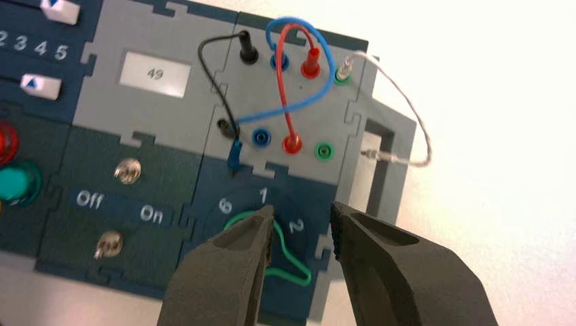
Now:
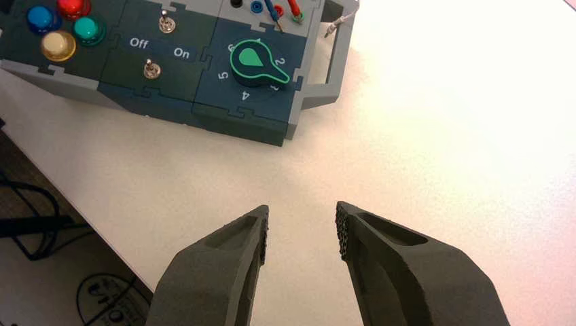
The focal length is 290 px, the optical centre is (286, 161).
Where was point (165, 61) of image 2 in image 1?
[128, 228]
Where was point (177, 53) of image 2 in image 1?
[145, 215]
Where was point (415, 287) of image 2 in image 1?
on the gripper
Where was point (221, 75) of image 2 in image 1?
hidden
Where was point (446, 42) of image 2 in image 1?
[530, 131]
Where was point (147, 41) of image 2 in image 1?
[101, 196]
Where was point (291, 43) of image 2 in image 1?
[313, 194]
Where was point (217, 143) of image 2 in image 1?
hidden
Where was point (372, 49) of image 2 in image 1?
[424, 144]
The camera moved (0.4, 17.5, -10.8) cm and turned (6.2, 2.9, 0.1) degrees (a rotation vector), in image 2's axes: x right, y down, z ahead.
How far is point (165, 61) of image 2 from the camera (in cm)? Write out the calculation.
In image 1: (128, 228)
Lens distortion: small
Without the rotation = (128, 228) rotated by (-6.2, -2.9, -0.1) degrees = (103, 265)
Shift in y = 265 - 61 = 204 px
Pixels from centre = 265 - 161 = 104 px
Depth = (focal length * move down - pixels from centre * move ahead) / shift = (290 * 17.5 - 104 * (-10.8)) / 204 = (5075 - (-1123.2)) / 204 = 6198.2 / 204 = 30.4 cm
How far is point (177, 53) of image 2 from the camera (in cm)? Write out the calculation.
In image 1: (145, 215)
Lens distortion: small
Without the rotation = (145, 215) rotated by (-6.2, -2.9, -0.1) degrees = (122, 251)
Shift in y = 251 - 53 = 198 px
Pixels from centre = 251 - 161 = 90 px
Depth = (focal length * move down - pixels from centre * move ahead) / shift = (290 * 17.5 - 90 * (-10.8)) / 198 = (5075 - (-972)) / 198 = 6047 / 198 = 30.5 cm
